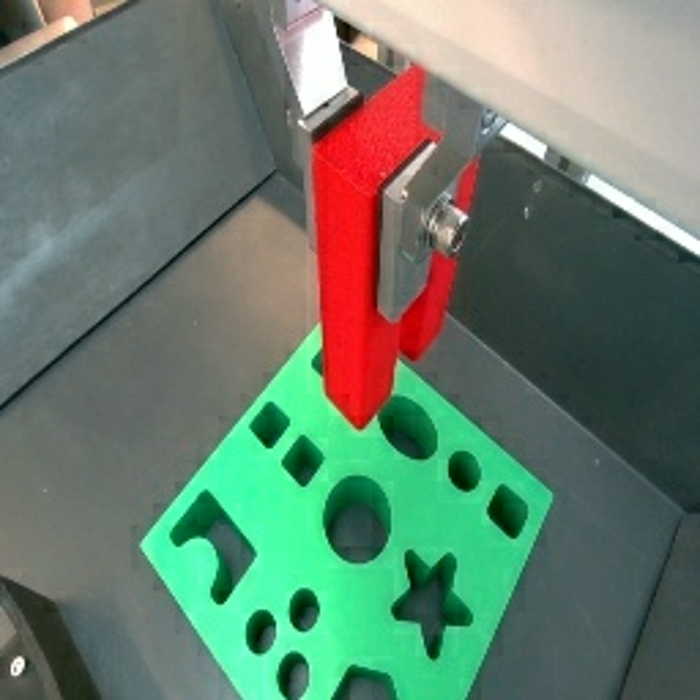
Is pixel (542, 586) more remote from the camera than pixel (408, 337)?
yes
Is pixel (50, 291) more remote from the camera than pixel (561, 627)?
yes
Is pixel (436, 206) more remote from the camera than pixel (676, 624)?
no
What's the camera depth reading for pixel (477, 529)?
Pixel (477, 529) sits about 32.4cm away.
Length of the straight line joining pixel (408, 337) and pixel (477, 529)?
They're about 18.1cm apart.
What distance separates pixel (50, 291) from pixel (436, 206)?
47.3cm
